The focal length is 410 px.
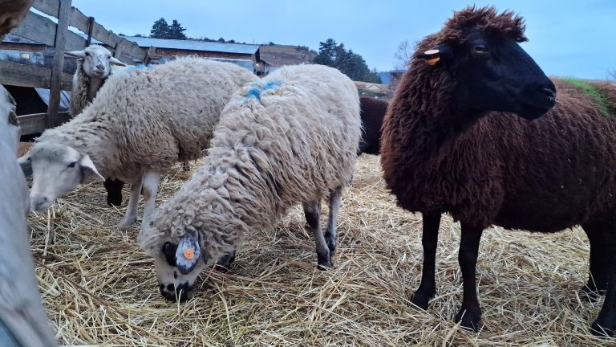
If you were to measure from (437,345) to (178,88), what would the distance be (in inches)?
137

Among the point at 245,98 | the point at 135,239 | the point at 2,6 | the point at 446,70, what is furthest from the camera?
the point at 135,239

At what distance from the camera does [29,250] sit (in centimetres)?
50

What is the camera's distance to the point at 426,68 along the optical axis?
2762 mm

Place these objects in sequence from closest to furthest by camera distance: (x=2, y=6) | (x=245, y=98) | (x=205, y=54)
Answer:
1. (x=2, y=6)
2. (x=245, y=98)
3. (x=205, y=54)

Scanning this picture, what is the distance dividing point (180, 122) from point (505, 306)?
343 centimetres

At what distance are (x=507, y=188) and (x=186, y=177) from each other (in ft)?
16.2

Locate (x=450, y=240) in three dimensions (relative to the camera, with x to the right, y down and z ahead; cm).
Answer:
(155, 73, 452)

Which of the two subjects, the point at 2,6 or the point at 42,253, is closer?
the point at 2,6

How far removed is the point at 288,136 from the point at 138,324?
1.58 m

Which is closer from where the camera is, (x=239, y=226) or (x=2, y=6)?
(x=2, y=6)

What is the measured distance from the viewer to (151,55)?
9.75m

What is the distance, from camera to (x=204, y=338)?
99.0 inches

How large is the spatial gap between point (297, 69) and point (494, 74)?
1.83 metres

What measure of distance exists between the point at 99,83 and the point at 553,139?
17.1 feet

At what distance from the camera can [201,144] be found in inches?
178

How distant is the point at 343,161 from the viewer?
352cm

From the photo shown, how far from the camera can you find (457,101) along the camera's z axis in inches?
103

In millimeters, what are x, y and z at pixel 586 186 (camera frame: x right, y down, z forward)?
(1878, 89, 2789)

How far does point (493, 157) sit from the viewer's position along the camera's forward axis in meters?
2.62

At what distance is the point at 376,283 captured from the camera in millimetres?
3299

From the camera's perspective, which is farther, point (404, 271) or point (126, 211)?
point (126, 211)

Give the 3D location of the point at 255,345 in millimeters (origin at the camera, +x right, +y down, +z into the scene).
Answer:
(-319, 1045, 2514)
